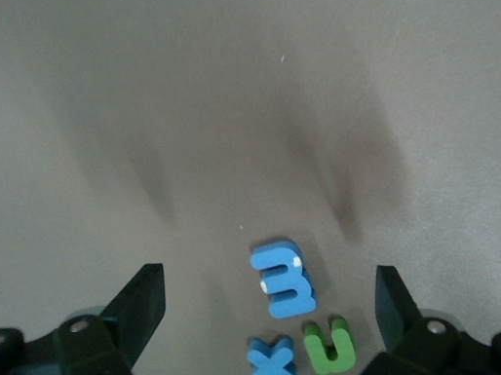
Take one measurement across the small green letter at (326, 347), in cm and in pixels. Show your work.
Real span ≈ 2.3 cm
Edge pixels: (307, 352), (351, 341)
Span in pixels = sqrt((351 - 307)^2 + (352 - 341)^2) = 45 px
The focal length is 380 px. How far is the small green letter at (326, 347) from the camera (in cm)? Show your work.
Depth = focal length * real span / span in pixels = 380 * 2.3 / 45 = 19.4 cm
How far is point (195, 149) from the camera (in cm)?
18.3
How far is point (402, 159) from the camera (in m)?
0.172
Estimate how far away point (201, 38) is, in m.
0.173
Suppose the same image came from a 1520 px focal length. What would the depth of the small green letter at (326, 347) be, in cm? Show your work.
Depth = focal length * real span / span in pixels = 1520 * 2.3 / 45 = 77.7 cm
